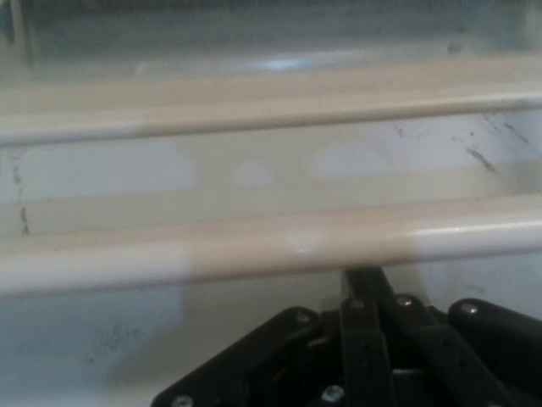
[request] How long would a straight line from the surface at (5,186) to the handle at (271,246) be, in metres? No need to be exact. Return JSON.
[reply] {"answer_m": 0.23}
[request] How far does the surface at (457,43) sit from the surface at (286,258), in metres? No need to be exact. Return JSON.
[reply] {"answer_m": 0.27}
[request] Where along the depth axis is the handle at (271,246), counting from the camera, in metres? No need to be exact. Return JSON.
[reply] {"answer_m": 0.16}
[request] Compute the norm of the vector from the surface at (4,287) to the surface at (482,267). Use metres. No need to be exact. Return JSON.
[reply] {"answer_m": 0.23}
